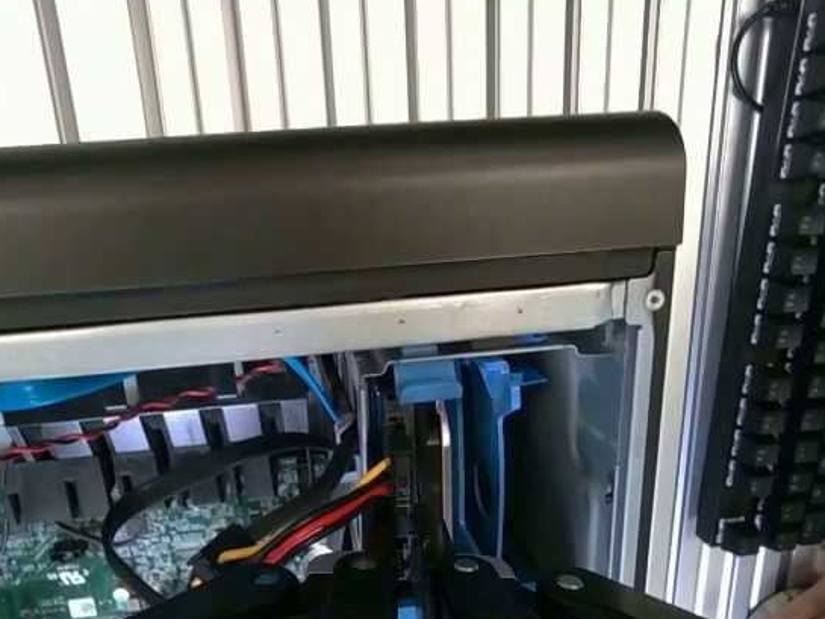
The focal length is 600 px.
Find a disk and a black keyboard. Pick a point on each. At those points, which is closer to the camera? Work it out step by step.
Disk: pixel (421, 383), depth ≈ 15.2 cm
Black keyboard: pixel (781, 291), depth ≈ 30.1 cm
Compare the depths: 15.2 < 30.1
Closer: disk
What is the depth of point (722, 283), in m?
0.335
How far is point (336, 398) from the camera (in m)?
0.212
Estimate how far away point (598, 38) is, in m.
0.292
